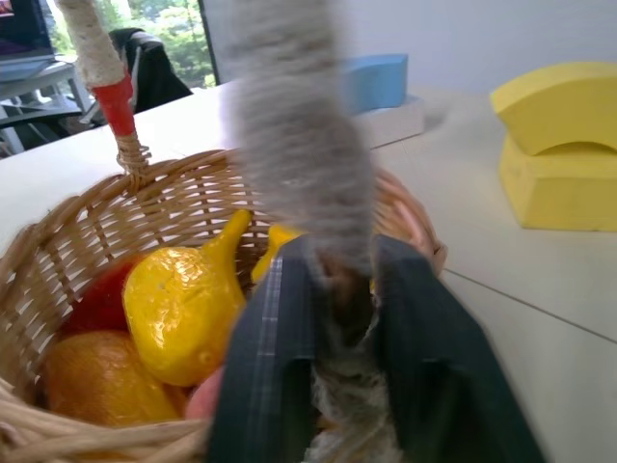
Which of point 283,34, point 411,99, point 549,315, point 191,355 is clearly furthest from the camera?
point 411,99

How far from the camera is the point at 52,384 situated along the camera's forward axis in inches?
6.44

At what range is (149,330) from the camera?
165mm

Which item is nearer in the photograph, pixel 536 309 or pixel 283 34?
pixel 283 34

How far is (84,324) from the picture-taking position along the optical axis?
0.623 ft

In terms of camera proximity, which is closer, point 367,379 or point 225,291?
point 367,379

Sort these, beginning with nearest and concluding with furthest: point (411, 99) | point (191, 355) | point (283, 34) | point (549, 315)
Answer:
point (283, 34) → point (191, 355) → point (549, 315) → point (411, 99)

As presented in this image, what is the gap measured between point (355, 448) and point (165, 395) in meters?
0.110

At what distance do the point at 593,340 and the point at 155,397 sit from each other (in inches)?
8.87

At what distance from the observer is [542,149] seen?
292 mm

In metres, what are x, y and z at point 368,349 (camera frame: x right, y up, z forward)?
(0.013, -0.023, 0.075)

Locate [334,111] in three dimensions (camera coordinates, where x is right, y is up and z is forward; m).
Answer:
(0.005, 0.021, 0.067)

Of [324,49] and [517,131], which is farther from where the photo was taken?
[517,131]

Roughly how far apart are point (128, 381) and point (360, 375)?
0.127m

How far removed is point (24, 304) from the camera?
172 millimetres

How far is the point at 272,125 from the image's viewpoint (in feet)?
0.224

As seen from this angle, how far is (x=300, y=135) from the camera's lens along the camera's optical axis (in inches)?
2.64

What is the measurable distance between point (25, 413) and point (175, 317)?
0.070 metres

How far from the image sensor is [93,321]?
191mm

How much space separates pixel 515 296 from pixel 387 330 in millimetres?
207

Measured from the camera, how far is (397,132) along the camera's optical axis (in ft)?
1.526

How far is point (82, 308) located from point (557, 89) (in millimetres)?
343

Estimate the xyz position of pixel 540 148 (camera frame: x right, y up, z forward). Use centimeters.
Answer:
(18.4, 6.4, 29.3)
